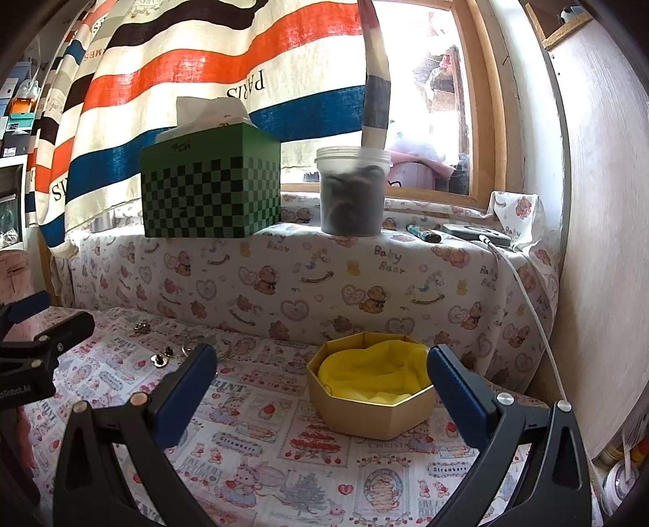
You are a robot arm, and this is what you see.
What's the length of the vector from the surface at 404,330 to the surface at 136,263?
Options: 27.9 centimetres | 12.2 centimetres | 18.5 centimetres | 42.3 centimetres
42.3 centimetres

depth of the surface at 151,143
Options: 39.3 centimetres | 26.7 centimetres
26.7 centimetres

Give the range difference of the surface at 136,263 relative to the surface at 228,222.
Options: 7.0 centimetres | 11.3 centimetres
7.0 centimetres

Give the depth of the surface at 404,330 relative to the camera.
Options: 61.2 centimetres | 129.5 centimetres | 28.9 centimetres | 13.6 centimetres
28.9 centimetres

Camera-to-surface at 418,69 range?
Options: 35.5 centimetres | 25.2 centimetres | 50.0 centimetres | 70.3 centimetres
35.5 centimetres

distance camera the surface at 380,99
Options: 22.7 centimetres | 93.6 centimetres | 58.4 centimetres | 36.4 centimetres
22.7 centimetres

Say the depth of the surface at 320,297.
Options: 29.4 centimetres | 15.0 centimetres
29.4 centimetres

